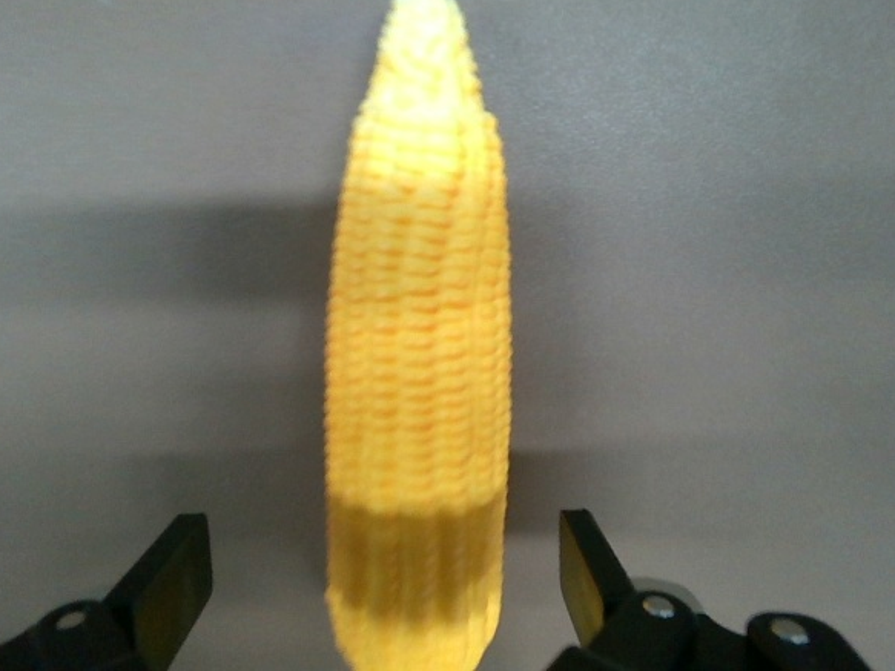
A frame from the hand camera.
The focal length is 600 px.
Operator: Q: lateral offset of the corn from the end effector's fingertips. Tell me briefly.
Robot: To be in line with the corn, the fingertips should slide 9 millimeters right.
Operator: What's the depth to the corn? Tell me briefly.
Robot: The corn is at a depth of 137 millimeters.
